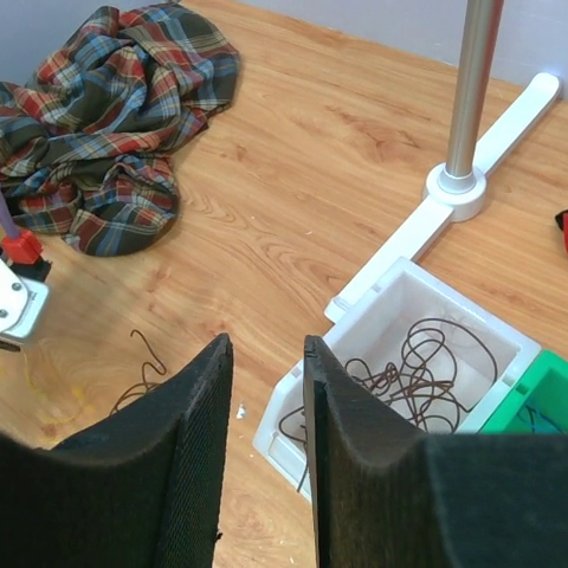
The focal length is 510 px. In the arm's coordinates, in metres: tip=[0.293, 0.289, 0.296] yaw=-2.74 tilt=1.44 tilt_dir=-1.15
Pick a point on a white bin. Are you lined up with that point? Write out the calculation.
White bin: pixel (407, 298)
Where the gripper would land, going straight down: (333, 508)
Offset right in the picture ≈ 0.068 m
Offset up in the picture ≈ 0.143 m
Picture right, in the arm's axes = (cos(yaw), sin(yaw)) = (cos(-2.74), sin(-2.74)) = (-0.920, -0.391)
Picture up, in the arm's axes = (-sin(yaw), cos(yaw)) = (0.391, -0.920)
Move = offset right * picture right + offset up * picture up = 0.068 * (-0.920, -0.391) + 0.143 * (0.391, -0.920) = (-0.007, -0.158) m
Goal = tip + move = (0.293, 0.289) + (-0.007, -0.158) = (0.286, 0.131) m
Distance to move = sqrt((-0.007)^2 + (-0.158)^2) = 0.158 m
Lined up (within 0.02 m)? 0.158 >= 0.02, so no
